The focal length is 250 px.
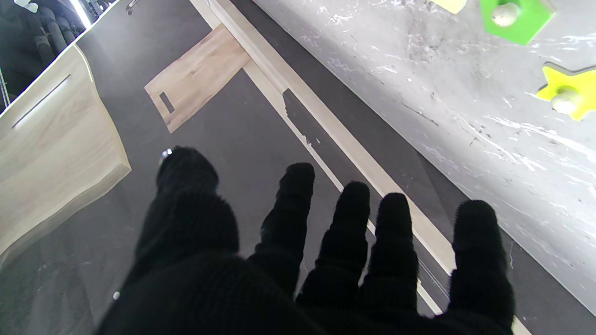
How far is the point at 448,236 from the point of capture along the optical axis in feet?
1.45

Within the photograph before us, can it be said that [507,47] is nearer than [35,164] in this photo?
Yes

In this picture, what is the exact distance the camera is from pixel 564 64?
14.4 centimetres

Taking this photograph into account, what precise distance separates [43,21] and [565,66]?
3088mm

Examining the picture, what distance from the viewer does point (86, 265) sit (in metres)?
0.55

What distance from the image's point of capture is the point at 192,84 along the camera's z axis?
704 millimetres

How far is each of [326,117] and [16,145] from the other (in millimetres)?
891

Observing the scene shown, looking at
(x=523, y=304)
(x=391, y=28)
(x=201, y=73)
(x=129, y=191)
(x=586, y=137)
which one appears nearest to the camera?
(x=586, y=137)

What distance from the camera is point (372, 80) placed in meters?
0.39

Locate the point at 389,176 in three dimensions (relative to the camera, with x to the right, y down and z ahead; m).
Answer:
(0.171, 0.024, 0.491)

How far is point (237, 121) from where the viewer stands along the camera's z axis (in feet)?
2.10

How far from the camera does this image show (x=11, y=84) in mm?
1610

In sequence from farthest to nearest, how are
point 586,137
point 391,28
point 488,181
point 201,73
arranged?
point 201,73, point 488,181, point 391,28, point 586,137

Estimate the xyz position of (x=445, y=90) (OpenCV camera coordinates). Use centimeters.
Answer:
(14.8, -7.5, 25.8)

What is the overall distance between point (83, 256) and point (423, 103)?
2.421 ft

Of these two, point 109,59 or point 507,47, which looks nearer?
point 507,47

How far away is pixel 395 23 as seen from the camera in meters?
0.25

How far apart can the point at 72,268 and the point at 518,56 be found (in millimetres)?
816

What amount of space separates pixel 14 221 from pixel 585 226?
1079 mm

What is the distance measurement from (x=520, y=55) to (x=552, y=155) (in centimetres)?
9.4

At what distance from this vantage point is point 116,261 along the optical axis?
1.765 ft

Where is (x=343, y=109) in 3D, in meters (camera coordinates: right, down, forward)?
(0.095, -0.119, 0.556)
